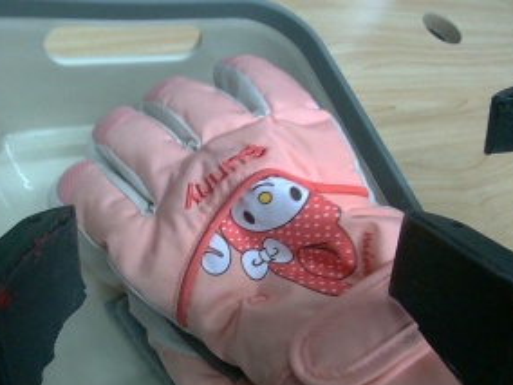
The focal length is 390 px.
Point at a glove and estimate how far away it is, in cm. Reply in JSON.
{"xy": [241, 230], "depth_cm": 12.5}
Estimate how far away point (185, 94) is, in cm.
16.2
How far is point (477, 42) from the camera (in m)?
0.445
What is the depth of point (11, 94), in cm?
20.7
